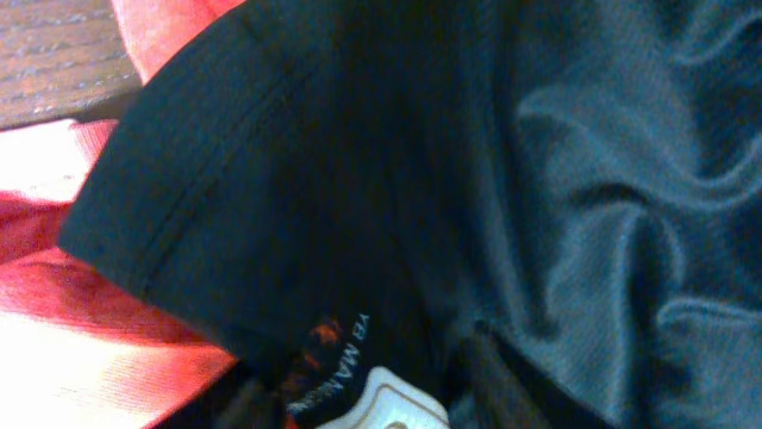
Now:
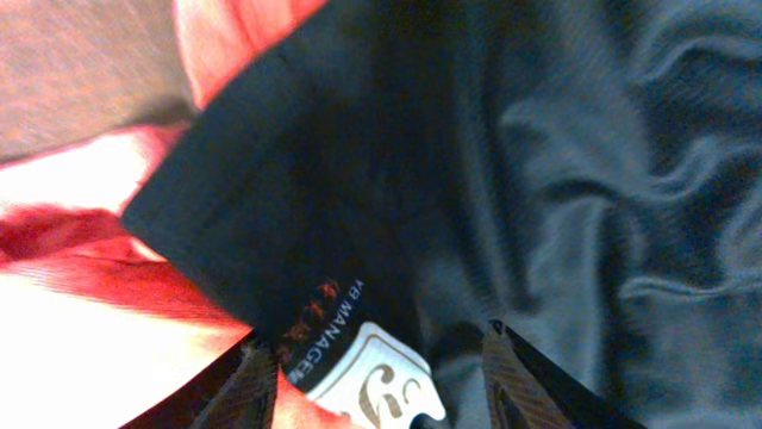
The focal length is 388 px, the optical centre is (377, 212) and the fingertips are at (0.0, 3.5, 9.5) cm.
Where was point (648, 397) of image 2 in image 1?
out of view
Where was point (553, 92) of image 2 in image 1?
[582, 76]
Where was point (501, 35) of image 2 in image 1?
[521, 6]
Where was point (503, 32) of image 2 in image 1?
[522, 3]
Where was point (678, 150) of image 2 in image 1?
[736, 147]
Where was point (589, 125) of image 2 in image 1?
[625, 117]
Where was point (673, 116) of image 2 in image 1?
[730, 104]
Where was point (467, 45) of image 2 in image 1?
[478, 16]
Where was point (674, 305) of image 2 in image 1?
[720, 331]
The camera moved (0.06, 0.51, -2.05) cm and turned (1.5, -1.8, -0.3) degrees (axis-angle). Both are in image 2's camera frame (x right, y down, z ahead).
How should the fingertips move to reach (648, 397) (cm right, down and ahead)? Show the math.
Same point in image 1: out of view, so can't triangulate
Depth ≈ 11.3 cm
Right of the camera ≈ 8.0 cm
Down from the camera ≈ 5.5 cm
Offset = (right, down, depth) - fingertips = (8.0, 5.5, 11.3) - (0.0, 3.5, 9.5) = (8.0, 2.0, 1.8) cm
Between the fingers? no
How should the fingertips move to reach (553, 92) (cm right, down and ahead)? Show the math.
Same point in image 1: (582, 76)
Lens distortion: small
Without the rotation = (582, 76) rotated by (-1.5, 1.8, 0.3) degrees = (597, 86)
Parallax in x = 597 - 553 = 44 px
Pixels from centre = 597 - 377 = 220 px
Depth = (focal length * move right - pixels from centre * move ahead) / parallax = (388 * 0.06 - 220 * (-2.05)) / 44 = (23.28 - (-451)) / 44 = 474.28 / 44 = 10.8 cm
Right of the camera = (x - centre x) * depth / focal length = (553 - 377) * 10.8 / 388 = 4.9 cm
Down from the camera = (y - centre y) * depth / focal length = (92 - 212) * 10.8 / 388 = -3.3 cm
Offset = (right, down, depth) - fingertips = (4.9, -3.3, 10.8) - (0.0, 3.5, 9.5) = (4.9, -6.8, 1.3) cm
Between the fingers? no
